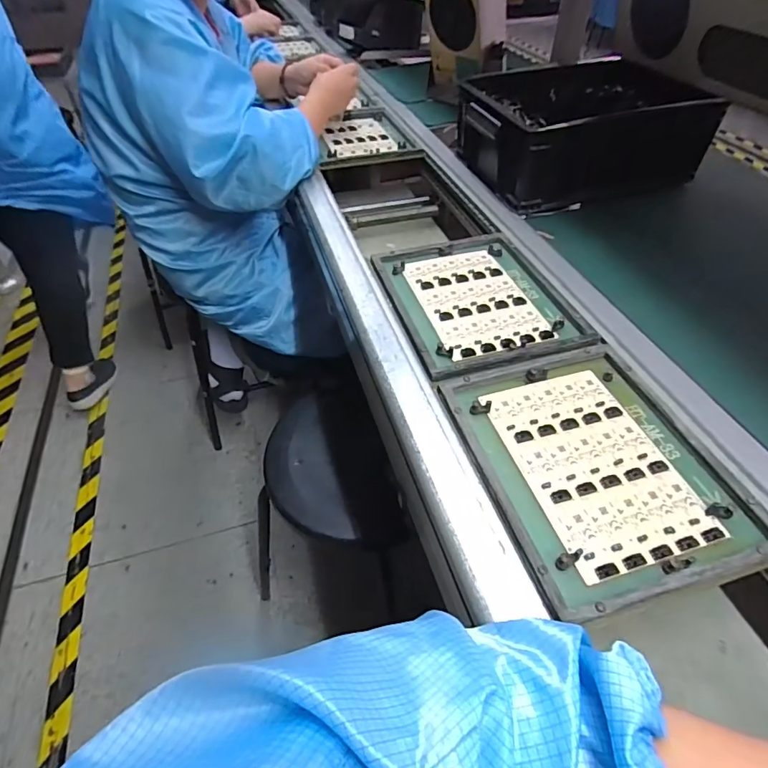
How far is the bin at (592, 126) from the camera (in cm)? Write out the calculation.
Edges: (457, 145), (726, 112)
Real size ≈ 45.0 cm
Apparent size = sqrt((726 - 457)^2 + (145 - 112)^2) = 271 px
Focal length ≈ 470 px
Distance from the camera = focal length * real size / apparent size = 470 * 45.0 / 271 = 78.0 cm
